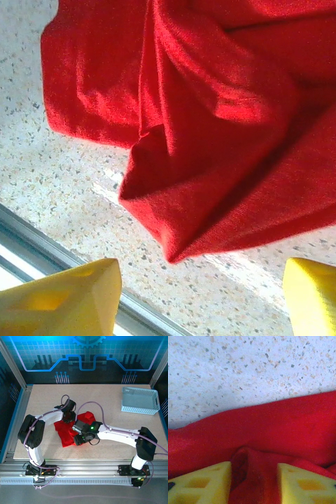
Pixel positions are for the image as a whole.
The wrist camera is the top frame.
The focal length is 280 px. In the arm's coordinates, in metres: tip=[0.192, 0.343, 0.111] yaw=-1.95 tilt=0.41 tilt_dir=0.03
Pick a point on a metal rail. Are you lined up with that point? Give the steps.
Metal rail: at (15, 234)
Going straight down, the gripper lands at: (213, 240)
Offset right in the image: about -0.173 m
Offset up in the image: about -0.027 m, after correcting for the viewing angle (in raw pixels, the point is above the landing spot)
Image right, in the arm's axes = (cos(yaw), sin(yaw)) = (cos(-1.95), sin(-1.95)) = (-0.370, -0.929)
Image up, in the arm's axes = (-sin(yaw), cos(yaw)) = (0.929, -0.370)
Move = offset right * image right + offset up * image up = -0.173 * (-0.370, -0.929) + (-0.027) * (0.929, -0.370) = (0.039, 0.171) m
New position = tip + move = (0.192, 0.343) + (0.039, 0.171) = (0.231, 0.514) m
Distance to move = sqrt(0.039^2 + 0.171^2) = 0.175 m
Lined up (within 0.02 m)? 0.175 >= 0.02, so no
